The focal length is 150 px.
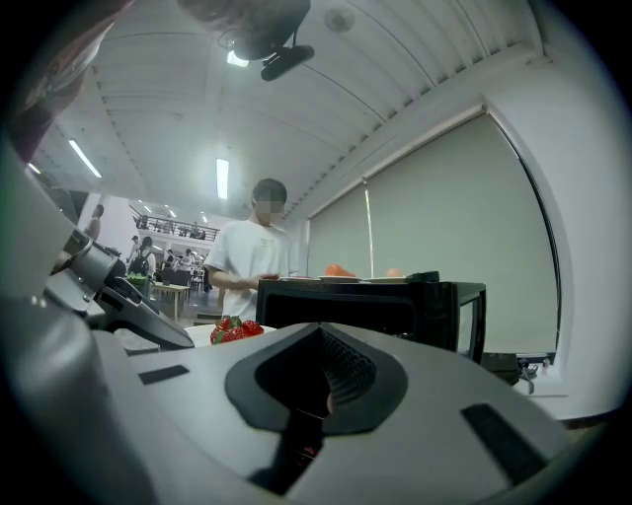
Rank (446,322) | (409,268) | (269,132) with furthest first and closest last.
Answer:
(269,132), (409,268), (446,322)

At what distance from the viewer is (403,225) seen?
56.33 inches

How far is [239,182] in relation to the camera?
246.9 centimetres

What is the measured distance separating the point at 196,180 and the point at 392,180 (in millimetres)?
3285

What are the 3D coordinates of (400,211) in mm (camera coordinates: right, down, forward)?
(872, -406, 1477)

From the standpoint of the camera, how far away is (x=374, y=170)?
1716 mm

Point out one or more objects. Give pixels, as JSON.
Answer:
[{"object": "fridge", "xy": [396, 306]}]

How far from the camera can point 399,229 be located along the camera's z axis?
57.72 inches

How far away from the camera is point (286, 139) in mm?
1667

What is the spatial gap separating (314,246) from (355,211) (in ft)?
3.80

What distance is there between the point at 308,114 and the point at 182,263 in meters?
4.24

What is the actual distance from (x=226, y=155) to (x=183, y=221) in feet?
9.51

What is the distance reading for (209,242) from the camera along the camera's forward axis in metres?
3.61

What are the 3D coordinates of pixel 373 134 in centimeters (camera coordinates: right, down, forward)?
(67.8, -142.8, 154.1)

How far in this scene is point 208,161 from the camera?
185.9 centimetres

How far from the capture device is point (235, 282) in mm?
569

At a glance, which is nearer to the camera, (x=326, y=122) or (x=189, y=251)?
(x=326, y=122)

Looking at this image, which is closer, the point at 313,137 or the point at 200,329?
the point at 200,329
